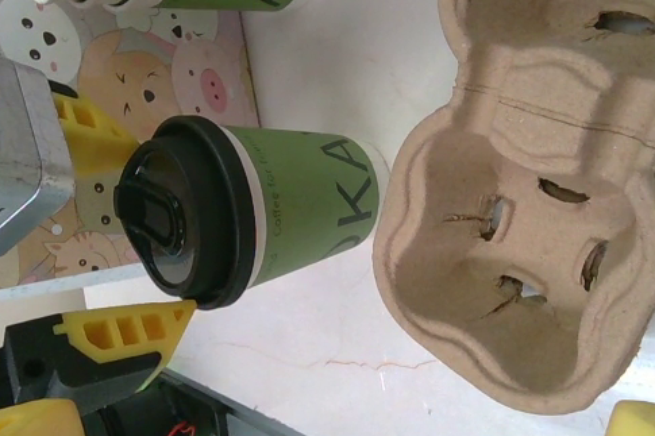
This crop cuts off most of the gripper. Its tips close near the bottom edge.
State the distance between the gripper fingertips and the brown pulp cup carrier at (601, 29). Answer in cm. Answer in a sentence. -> The brown pulp cup carrier at (601, 29) is 17.6 cm away.
